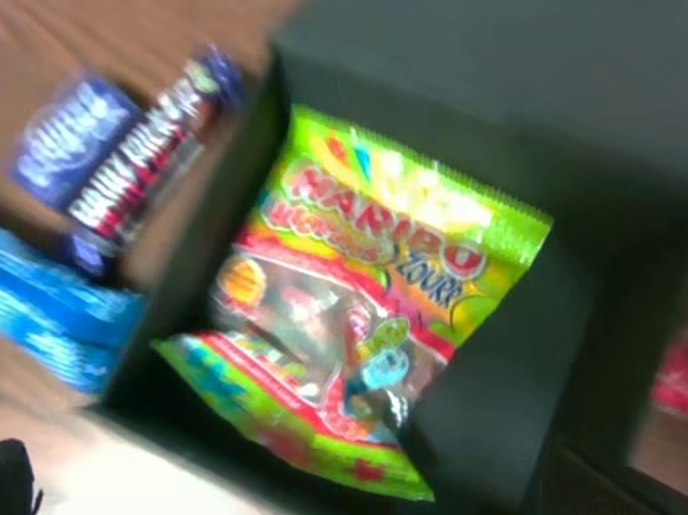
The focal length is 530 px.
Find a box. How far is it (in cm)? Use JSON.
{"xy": [554, 94], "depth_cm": 23.6}
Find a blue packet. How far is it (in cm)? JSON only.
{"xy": [76, 128], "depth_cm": 30.5}
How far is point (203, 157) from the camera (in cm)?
32.0
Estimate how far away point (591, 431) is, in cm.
22.4
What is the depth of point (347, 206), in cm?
28.2
